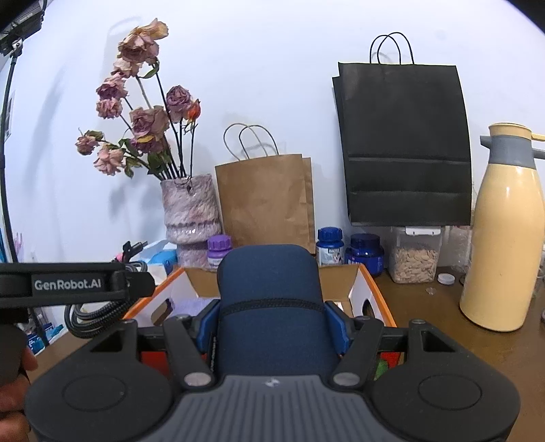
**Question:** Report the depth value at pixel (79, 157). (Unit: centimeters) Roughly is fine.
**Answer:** It's roughly 70 cm from the lens.

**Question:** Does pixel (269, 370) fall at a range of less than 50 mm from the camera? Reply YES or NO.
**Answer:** NO

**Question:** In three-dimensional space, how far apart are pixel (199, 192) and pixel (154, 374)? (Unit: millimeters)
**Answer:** Looks like 509 mm.

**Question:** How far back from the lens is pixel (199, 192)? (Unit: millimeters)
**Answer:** Its depth is about 524 mm.

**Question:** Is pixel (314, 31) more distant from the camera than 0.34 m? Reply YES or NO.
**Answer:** YES

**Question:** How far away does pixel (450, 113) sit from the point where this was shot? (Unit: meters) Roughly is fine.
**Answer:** I'd say 0.34 m.

